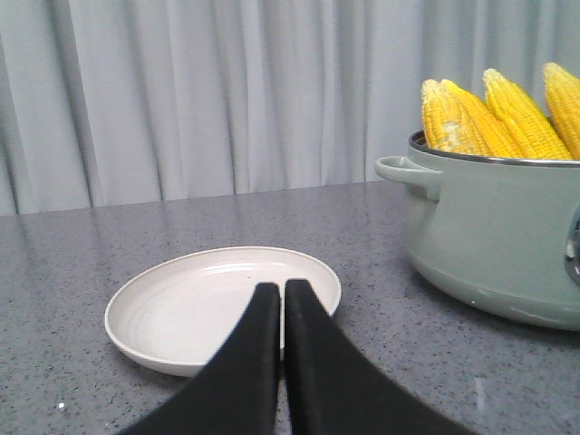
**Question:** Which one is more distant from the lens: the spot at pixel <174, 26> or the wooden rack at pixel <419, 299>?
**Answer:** I can't find the wooden rack in this picture.

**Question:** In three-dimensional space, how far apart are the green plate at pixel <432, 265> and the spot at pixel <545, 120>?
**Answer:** I can't tell, because I don't see any green plate.

